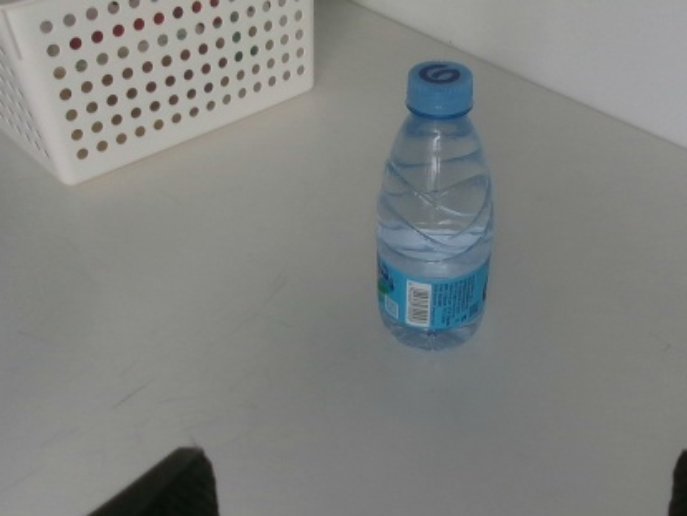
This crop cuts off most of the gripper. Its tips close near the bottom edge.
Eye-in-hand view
- approach-axis distance from fingertips to the blue label @ (432,304): 0.298m.
- EE-frame vertical error the blue cap: 0.044m up.
